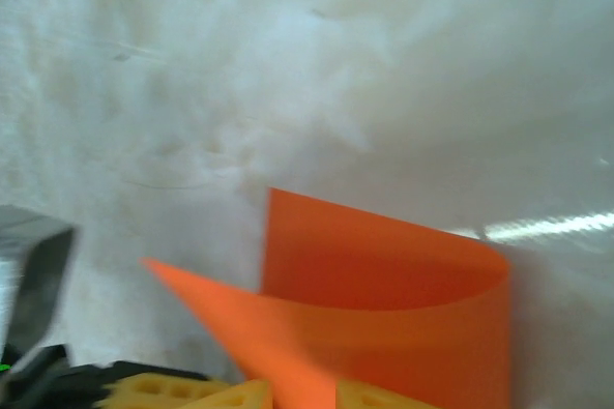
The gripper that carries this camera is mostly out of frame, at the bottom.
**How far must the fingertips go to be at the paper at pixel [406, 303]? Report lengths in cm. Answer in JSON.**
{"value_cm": 3.9}

